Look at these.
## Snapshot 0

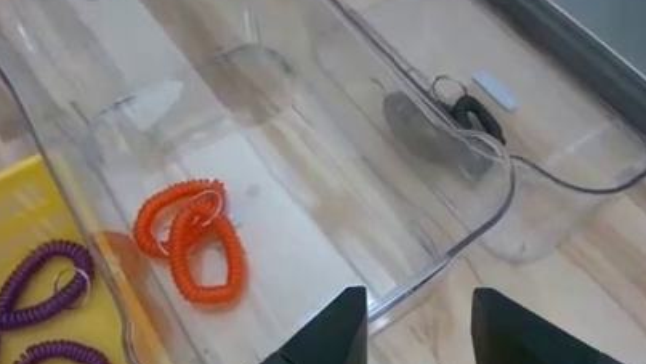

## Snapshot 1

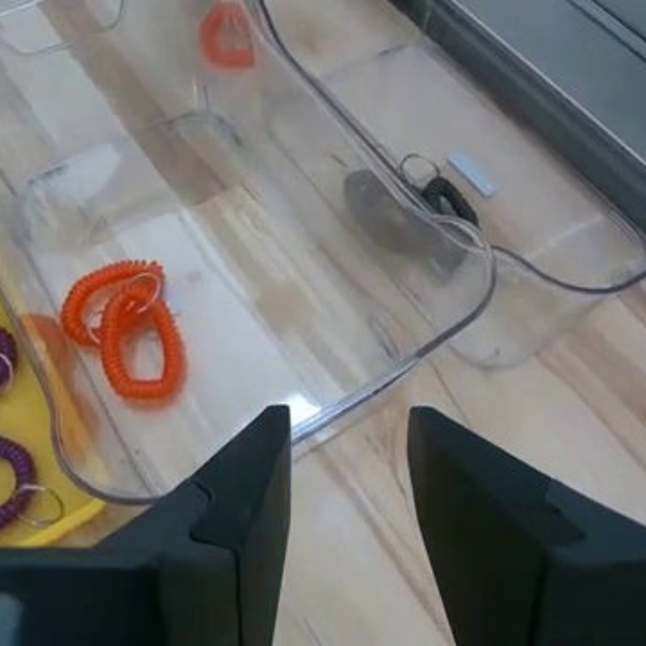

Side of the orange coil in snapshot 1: left.
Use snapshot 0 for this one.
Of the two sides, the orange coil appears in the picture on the left.
